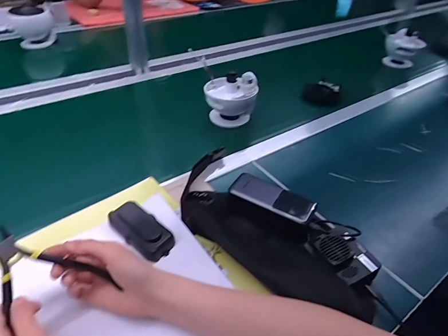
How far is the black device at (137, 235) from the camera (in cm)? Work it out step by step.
Edges: (117, 208), (168, 255)
Real span ≈ 10.1 cm
Apparent span = √((168 - 117)² + (255 - 208)²) = 69 px
Focal length ≈ 320 px
Depth = focal length × real span / apparent span = 320 × 10.1 / 69 = 46.8 cm
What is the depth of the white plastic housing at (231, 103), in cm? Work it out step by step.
Edges: (231, 72), (231, 128)
Real span ≈ 12.6 cm
Apparent span = 128 - 72 = 56 px
Depth = focal length × real span / apparent span = 320 × 12.6 / 56 = 72.0 cm
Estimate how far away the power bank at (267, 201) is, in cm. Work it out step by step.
Edges: (234, 181), (312, 216)
Real span ≈ 12.9 cm
Apparent span = √((312 - 234)² + (216 - 181)²) = 85 px
Depth = focal length × real span / apparent span = 320 × 12.9 / 85 = 48.6 cm
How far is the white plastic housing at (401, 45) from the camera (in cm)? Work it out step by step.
Edges: (384, 45), (426, 45)
Real span ≈ 15.0 cm
Apparent span = 426 - 384 = 42 px
Depth = focal length × real span / apparent span = 320 × 15.0 / 42 = 114.3 cm
